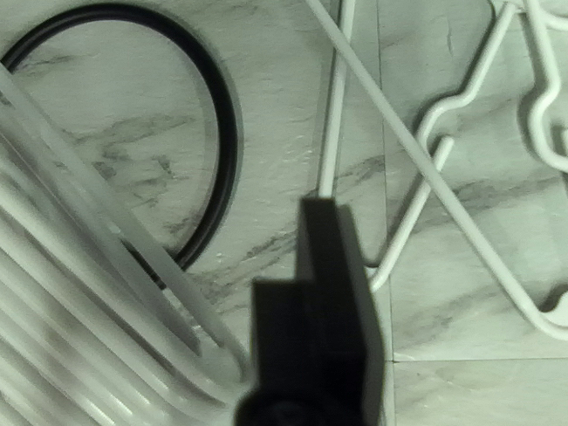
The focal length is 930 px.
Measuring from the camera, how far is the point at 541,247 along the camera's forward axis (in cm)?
41.2

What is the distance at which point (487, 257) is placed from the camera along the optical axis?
40.8cm

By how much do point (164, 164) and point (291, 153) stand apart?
0.07 meters

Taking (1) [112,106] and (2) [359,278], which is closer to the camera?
(2) [359,278]

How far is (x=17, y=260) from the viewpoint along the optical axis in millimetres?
206

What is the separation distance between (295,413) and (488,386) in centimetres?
32.0

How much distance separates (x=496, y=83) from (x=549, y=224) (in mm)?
65

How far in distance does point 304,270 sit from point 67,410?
104mm

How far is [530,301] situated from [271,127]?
0.14m

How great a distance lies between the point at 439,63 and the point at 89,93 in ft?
0.59

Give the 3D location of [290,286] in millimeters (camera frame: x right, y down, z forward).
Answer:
(1, 11, 138)

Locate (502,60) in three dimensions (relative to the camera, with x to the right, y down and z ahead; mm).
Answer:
(94, -66, 426)

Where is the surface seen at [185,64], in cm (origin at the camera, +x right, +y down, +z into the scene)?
(-4.9, -7.4, 48.0)

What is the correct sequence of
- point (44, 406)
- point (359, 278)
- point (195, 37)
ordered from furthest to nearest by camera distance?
point (195, 37)
point (44, 406)
point (359, 278)

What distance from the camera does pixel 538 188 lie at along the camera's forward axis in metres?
0.41

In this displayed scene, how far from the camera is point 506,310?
414mm

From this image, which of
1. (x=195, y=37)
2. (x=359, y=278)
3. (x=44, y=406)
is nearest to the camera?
(x=359, y=278)

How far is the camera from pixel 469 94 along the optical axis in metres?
0.42

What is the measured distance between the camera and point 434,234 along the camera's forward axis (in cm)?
42.7

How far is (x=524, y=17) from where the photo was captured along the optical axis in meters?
0.43

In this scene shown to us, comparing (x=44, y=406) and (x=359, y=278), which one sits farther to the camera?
(x=44, y=406)

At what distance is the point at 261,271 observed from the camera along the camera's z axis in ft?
1.48
